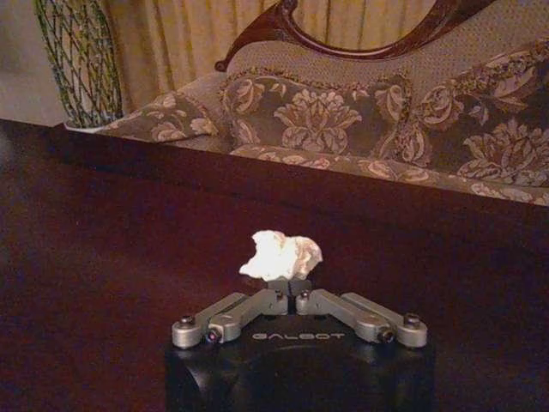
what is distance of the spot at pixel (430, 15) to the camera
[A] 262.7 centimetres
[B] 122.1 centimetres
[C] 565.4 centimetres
B

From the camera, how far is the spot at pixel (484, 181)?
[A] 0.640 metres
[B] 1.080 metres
B

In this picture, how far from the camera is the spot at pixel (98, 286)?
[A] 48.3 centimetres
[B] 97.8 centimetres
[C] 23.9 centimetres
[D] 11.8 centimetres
C

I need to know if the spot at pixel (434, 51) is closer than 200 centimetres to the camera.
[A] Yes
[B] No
A

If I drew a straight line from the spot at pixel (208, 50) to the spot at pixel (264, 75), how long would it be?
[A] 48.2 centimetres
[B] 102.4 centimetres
B

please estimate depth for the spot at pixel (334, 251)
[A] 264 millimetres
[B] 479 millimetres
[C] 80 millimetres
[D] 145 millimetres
A

